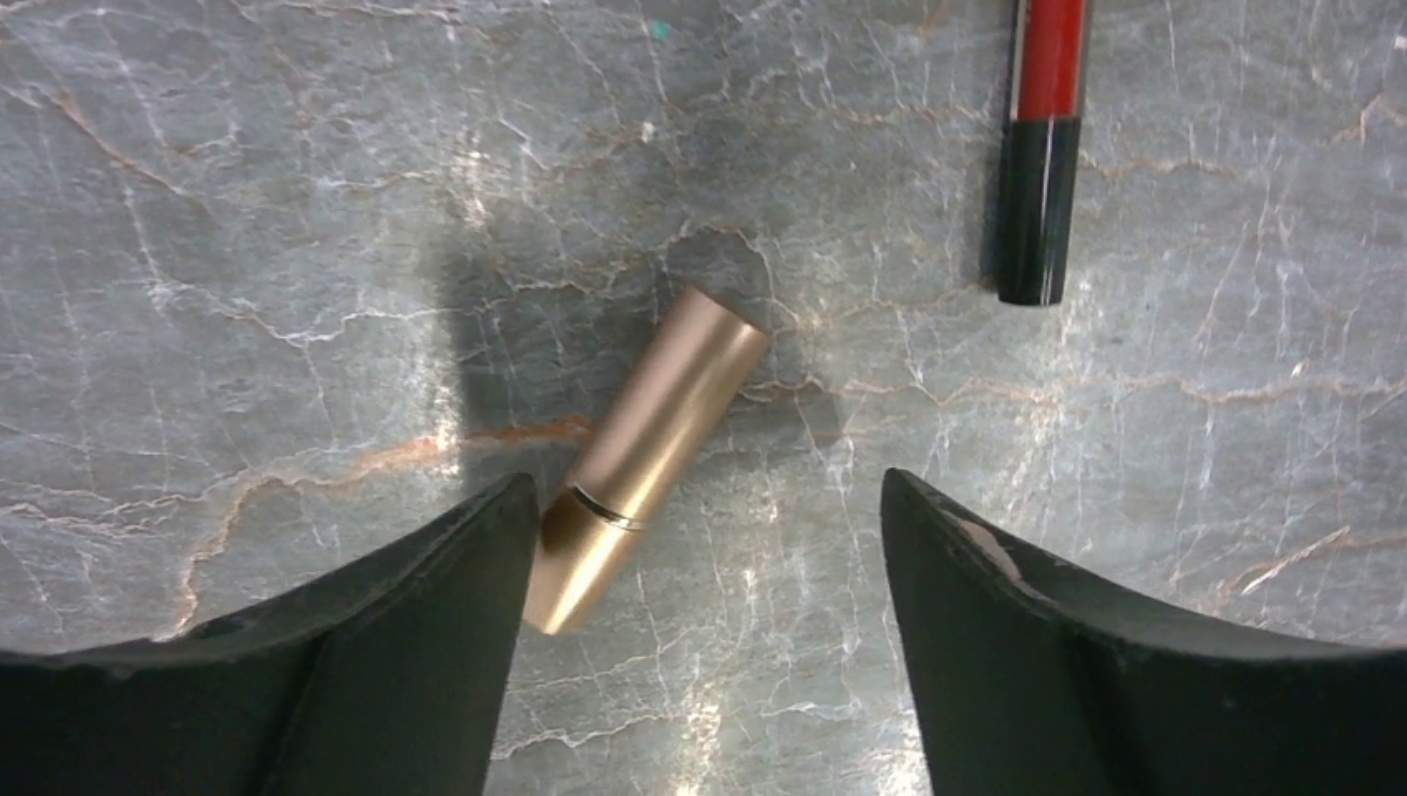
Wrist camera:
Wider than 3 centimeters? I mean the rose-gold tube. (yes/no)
No
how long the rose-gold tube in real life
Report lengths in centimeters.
Around 7.9 centimeters
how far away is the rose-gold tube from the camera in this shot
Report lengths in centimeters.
Around 14.1 centimeters
